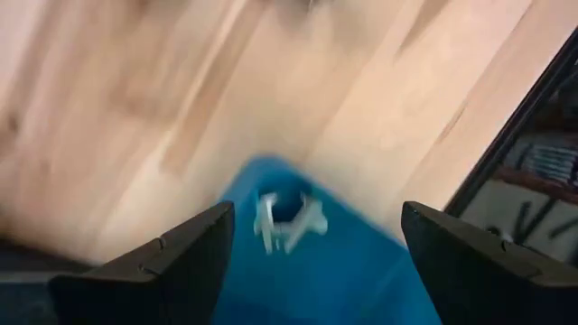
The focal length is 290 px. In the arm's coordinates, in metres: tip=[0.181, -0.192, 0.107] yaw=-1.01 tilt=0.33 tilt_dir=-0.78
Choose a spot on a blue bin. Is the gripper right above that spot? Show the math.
Blue bin: at (346, 281)
Going straight down, the gripper lands at: (257, 152)
Gap right in the image: about 0.076 m
Gap up in the image: about -0.124 m
Image right, in the arm's axes = (cos(yaw), sin(yaw)) = (cos(-1.01), sin(-1.01)) = (0.532, -0.847)
Image up, in the arm's axes = (-sin(yaw), cos(yaw)) = (0.847, 0.532)
Move = gap right * image right + gap up * image up = 0.076 * (0.532, -0.847) + (-0.124) * (0.847, 0.532) = (-0.065, -0.130) m
New position = tip + move = (0.181, -0.192) + (-0.065, -0.130) = (0.116, -0.322) m
Length of the move = sqrt((-0.065)^2 + (-0.130)^2) = 0.145 m
Lined up (within 0.02 m)? 0.145 >= 0.02, so no
